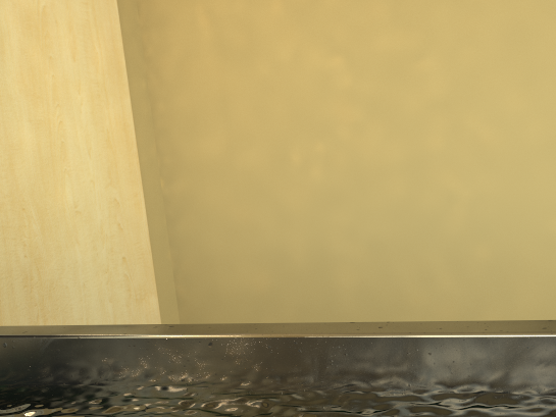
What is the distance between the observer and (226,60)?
4.49m

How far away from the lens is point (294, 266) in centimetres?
447

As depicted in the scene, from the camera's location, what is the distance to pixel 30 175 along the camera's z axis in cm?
390

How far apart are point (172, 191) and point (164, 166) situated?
13cm

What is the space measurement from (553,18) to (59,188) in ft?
7.37

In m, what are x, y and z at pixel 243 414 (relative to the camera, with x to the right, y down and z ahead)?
(-0.06, 0.39, 1.69)

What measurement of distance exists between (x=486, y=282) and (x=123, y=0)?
2.25 metres

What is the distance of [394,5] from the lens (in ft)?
13.3

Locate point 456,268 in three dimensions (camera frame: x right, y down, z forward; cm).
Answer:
(82, 28, 409)

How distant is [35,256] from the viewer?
389cm

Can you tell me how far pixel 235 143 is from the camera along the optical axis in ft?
14.9

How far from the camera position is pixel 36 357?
2.09 metres

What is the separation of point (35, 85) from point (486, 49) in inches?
76.6

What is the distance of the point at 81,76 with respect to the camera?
13.9ft

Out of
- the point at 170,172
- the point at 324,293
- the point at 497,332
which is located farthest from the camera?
the point at 170,172

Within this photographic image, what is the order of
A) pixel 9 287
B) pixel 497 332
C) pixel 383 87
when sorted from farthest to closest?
pixel 383 87
pixel 9 287
pixel 497 332

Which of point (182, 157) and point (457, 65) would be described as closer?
point (457, 65)

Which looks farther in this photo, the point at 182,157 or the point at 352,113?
the point at 182,157

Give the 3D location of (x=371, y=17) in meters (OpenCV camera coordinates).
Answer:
(0.43, -0.86, 4.12)

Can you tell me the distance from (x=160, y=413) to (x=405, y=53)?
2.68 m

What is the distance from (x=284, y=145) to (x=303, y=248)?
51 centimetres

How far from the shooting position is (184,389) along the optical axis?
1894 mm

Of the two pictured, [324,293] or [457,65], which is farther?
[324,293]
